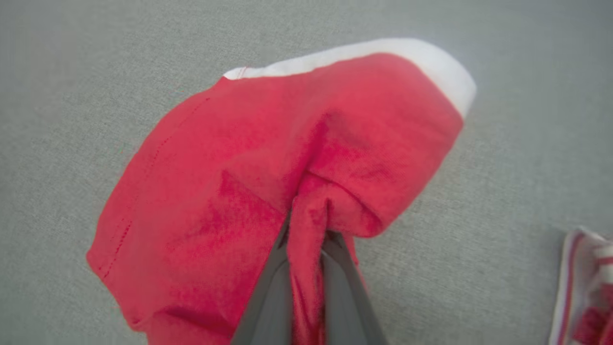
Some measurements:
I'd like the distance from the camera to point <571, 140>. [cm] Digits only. 14.9
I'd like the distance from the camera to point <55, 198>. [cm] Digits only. 18.7
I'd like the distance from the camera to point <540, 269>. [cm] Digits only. 12.3
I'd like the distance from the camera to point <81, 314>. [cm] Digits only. 15.8
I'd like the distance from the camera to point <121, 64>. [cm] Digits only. 23.0
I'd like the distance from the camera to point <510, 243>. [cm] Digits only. 12.9
